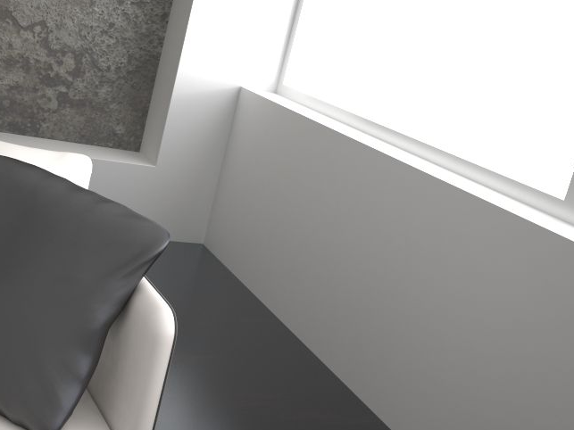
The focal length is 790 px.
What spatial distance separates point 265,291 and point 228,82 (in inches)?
44.0

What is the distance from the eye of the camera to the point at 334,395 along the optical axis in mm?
2887

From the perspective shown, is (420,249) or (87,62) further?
(87,62)

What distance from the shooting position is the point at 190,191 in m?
4.10

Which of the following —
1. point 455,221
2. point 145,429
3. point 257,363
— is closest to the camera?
point 145,429

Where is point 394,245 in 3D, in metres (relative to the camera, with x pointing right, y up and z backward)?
(0.38, -0.11, -2.82)

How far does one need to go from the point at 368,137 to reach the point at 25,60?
1739 mm

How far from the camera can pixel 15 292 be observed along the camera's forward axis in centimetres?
160

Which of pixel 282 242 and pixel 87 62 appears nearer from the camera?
pixel 282 242

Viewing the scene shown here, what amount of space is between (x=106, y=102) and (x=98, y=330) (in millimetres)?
2650

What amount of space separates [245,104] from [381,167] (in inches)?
48.4

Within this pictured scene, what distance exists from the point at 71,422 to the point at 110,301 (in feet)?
0.84

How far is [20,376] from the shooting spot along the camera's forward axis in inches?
60.8

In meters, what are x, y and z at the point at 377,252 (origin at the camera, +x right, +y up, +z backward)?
(0.33, -0.14, -2.90)

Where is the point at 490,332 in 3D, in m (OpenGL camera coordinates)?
(0.61, -0.35, -2.39)

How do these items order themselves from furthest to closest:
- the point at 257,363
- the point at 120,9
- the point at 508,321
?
the point at 120,9, the point at 257,363, the point at 508,321

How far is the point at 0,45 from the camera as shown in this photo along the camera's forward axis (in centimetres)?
370

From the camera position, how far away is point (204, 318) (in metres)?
3.27

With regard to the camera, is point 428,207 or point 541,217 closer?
point 541,217

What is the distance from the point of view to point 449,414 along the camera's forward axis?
251 centimetres

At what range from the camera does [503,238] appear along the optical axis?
7.79 ft

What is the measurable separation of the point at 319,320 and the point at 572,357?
1245mm

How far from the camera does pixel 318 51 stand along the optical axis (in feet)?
13.7
